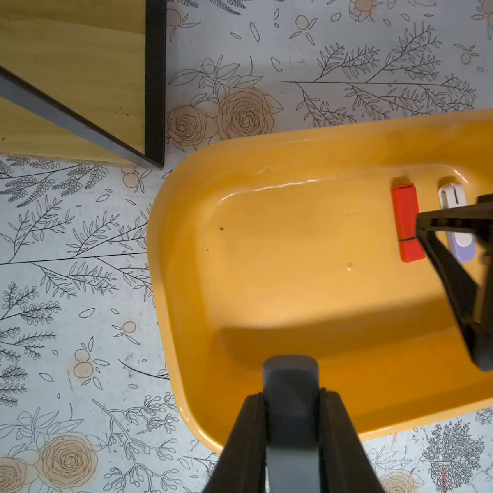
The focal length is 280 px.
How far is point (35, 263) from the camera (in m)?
0.19
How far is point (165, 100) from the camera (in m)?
0.19
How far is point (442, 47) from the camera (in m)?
0.21
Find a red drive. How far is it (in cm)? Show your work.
Pixel: (404, 194)
Opposite edges: (402, 186), (413, 260)
Span in the image = √((413 − 402)² + (260 − 186)²) = 75 px
True span ≈ 5.4 cm
Distance = focal length × true span / span in the image = 280 × 5.4 / 75 = 20.2 cm
